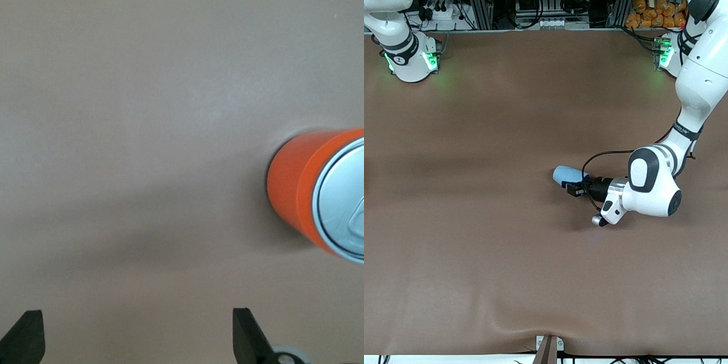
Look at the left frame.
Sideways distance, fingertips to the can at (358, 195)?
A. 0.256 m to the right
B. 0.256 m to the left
A
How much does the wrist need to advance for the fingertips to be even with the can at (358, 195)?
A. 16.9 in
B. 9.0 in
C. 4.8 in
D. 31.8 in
B
